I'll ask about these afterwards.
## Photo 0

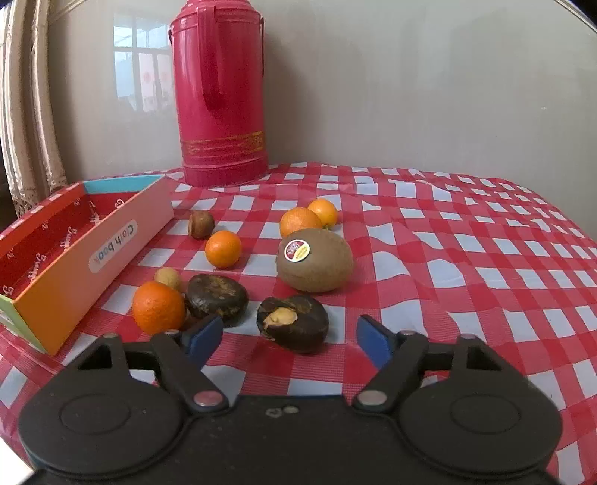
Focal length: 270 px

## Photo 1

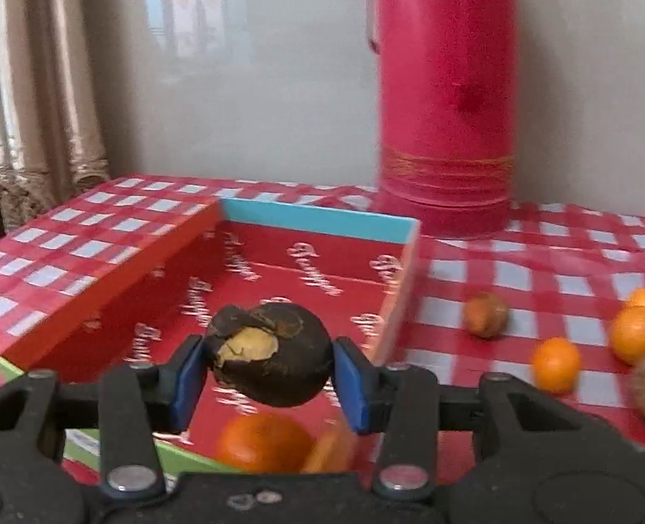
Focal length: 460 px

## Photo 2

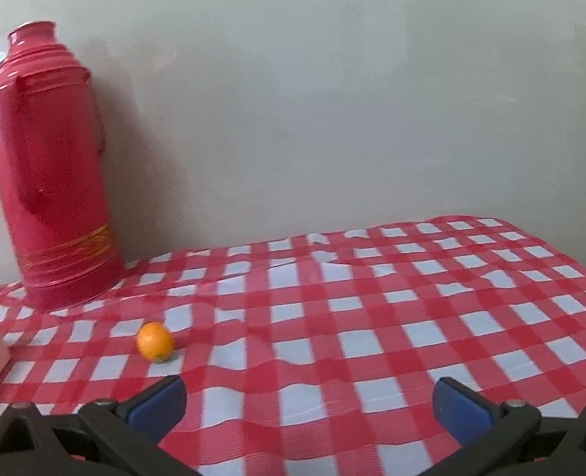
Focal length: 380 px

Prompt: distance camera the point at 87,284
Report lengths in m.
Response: 0.41

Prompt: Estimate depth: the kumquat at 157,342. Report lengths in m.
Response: 0.28

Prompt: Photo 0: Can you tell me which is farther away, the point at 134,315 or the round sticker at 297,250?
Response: round sticker at 297,250

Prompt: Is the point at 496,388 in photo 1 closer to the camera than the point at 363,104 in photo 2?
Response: yes

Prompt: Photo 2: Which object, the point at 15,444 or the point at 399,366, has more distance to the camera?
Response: point at 399,366

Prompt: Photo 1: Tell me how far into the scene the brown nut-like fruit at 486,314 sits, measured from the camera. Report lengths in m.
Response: 0.28

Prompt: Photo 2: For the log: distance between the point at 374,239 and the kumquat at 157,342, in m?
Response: 0.32

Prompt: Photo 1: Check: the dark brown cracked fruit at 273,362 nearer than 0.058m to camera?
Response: no

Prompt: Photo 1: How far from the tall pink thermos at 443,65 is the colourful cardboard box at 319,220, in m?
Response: 0.17

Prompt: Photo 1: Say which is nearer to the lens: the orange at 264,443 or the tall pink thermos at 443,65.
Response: orange

